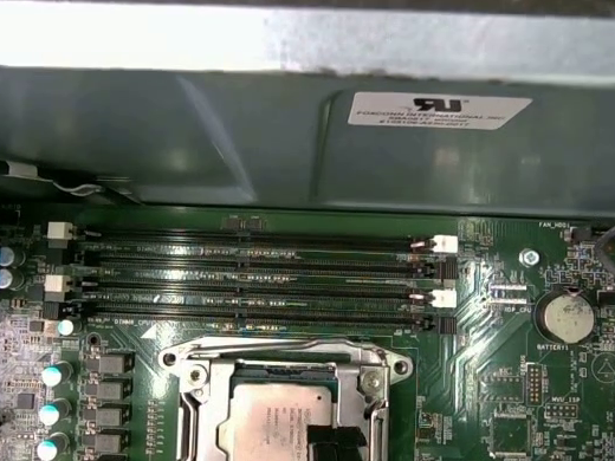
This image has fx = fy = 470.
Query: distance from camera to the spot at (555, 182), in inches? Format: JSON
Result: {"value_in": 5.4}
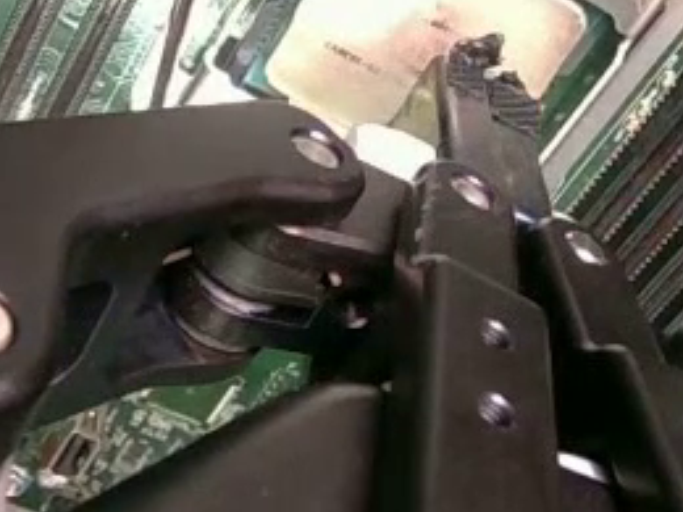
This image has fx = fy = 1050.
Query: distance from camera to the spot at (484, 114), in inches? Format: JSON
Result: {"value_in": 6.0}
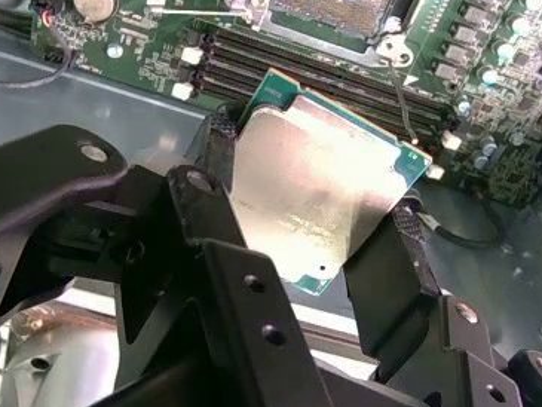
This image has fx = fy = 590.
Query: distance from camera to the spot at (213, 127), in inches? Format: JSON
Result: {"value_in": 5.8}
